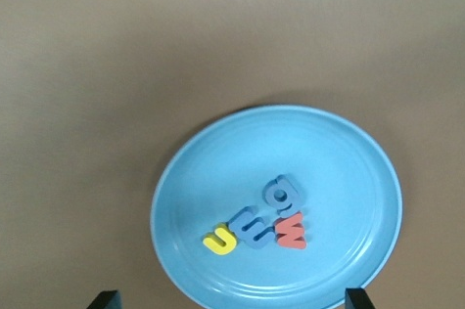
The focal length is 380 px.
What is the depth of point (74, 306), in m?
0.346
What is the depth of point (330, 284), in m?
0.337
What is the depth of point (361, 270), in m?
0.326
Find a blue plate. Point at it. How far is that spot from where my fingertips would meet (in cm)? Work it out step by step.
Where the fingertips would meet: pixel (234, 294), depth ≈ 16.4 cm
Blue plate: pixel (341, 172), depth ≈ 30.4 cm
Ahead = object depth - fingertip depth = 30.4 - 16.4 = 14.0 cm
Right of the fingertips ≈ 7.6 cm
Down from the fingertips ≈ -4.7 cm
Total distance = √(ahead² + right² + down²) = √(14.0² + 7.6² + (-4.7)²) = 16.6 cm
